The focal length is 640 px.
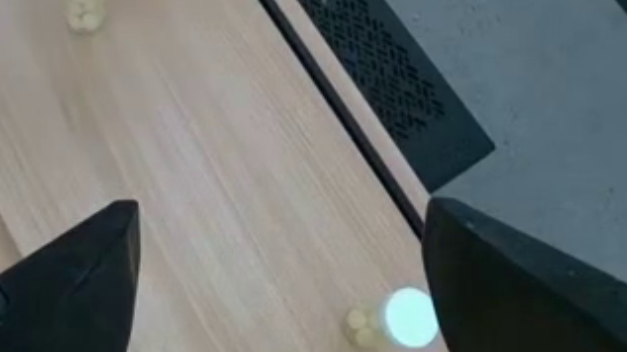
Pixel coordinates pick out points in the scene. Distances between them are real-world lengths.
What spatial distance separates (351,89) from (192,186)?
0.146 meters

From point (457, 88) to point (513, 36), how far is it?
233 millimetres

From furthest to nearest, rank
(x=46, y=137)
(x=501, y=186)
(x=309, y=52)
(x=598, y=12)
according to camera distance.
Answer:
(x=598, y=12) → (x=501, y=186) → (x=309, y=52) → (x=46, y=137)

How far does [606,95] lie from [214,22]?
1.497 m

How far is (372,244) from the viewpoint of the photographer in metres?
0.382

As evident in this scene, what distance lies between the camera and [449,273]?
0.099 meters

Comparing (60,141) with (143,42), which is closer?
(60,141)

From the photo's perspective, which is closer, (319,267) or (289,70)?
(319,267)

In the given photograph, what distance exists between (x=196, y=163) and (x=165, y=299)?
0.257ft

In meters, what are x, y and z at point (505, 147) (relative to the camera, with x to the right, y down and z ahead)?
(0.431, -0.069, 1.536)

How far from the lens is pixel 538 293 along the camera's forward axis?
7.7 cm

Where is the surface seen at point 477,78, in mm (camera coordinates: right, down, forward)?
(383, -235, 1573)

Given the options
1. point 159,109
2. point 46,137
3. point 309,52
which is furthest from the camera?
point 309,52

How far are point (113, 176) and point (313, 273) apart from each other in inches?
4.86

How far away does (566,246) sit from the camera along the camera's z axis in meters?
1.501

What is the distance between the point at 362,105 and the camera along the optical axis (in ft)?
1.477

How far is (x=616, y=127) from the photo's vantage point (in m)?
1.648

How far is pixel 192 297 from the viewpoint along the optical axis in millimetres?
342

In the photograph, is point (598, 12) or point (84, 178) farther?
point (598, 12)

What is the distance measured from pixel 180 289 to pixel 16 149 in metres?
0.119

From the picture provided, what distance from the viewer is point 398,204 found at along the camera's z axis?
41.5 centimetres

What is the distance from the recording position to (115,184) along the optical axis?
347 mm

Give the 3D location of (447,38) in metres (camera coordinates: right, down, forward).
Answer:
(0.320, -0.335, 1.586)
